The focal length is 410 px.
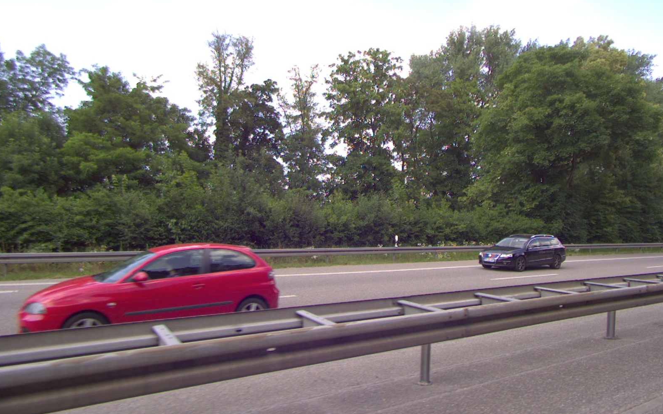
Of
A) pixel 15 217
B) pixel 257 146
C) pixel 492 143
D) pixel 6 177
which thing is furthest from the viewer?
pixel 257 146

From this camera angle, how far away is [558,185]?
31999mm

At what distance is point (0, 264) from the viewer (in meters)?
13.2

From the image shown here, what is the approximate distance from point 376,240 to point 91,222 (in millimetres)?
13939

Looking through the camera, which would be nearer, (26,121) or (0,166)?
(0,166)

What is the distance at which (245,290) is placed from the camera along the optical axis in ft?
22.2

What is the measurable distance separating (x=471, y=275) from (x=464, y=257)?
783cm

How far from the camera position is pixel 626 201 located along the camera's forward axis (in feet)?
124

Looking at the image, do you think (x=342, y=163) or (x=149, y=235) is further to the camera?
(x=342, y=163)

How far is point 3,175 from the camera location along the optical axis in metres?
23.5

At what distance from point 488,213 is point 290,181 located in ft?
63.7

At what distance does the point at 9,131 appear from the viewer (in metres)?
25.5

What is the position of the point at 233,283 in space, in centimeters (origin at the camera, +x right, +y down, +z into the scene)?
(-161, 120, 662)

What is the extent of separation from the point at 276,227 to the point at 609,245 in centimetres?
2873

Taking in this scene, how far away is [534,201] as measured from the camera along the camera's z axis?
32.4 metres

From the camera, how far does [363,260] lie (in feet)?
64.4

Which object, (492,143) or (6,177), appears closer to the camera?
(6,177)

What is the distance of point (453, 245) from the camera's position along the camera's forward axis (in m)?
23.5

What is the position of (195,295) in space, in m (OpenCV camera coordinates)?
(-2.13, 1.33, 6.31)

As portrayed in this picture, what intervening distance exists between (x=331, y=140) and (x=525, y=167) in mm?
22812

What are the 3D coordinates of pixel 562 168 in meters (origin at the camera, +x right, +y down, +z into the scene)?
(17.85, -2.84, 32.71)

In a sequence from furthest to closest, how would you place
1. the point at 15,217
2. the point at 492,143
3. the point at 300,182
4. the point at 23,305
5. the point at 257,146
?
the point at 257,146 → the point at 300,182 → the point at 492,143 → the point at 15,217 → the point at 23,305

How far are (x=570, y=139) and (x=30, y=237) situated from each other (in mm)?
31669
